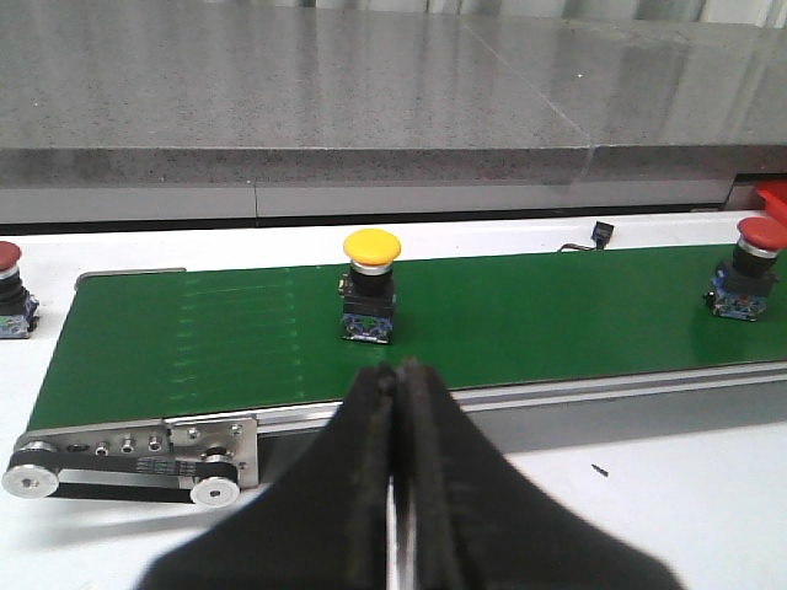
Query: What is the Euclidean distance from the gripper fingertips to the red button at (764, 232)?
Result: Approximately 44.3 cm
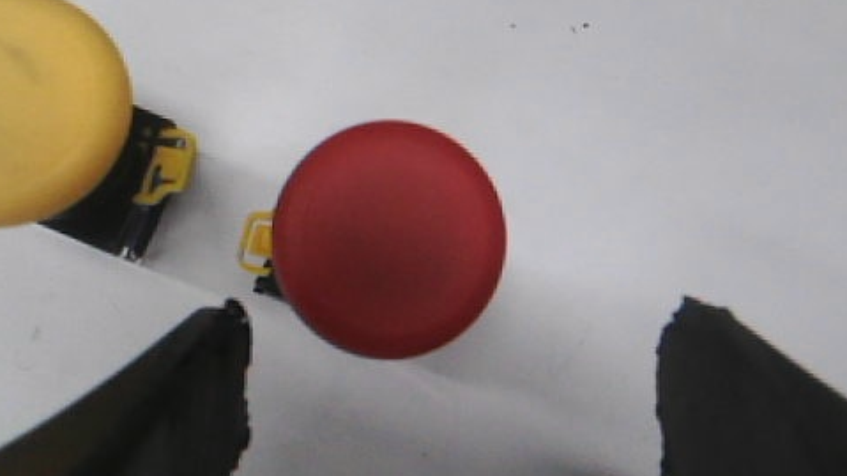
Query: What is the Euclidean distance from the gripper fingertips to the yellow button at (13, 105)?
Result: Approximately 8.2 cm
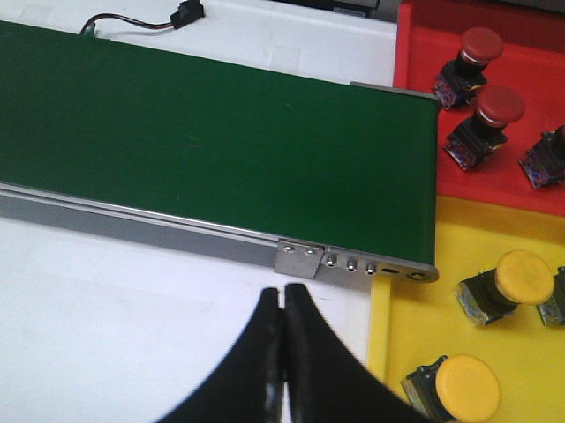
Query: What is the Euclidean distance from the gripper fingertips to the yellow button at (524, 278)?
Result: Approximately 23.7 cm
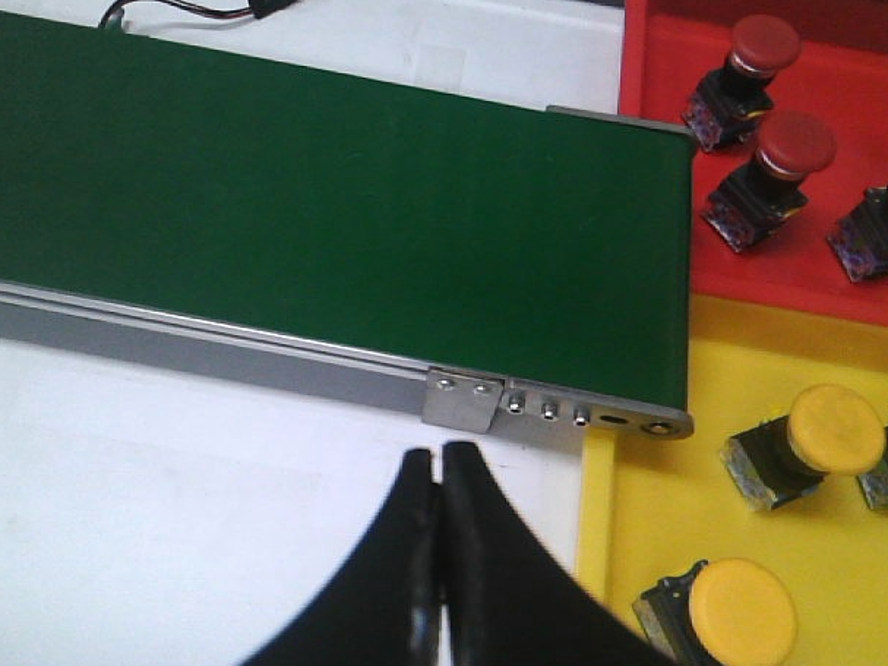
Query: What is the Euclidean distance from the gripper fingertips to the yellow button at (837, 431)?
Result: Approximately 23.5 cm
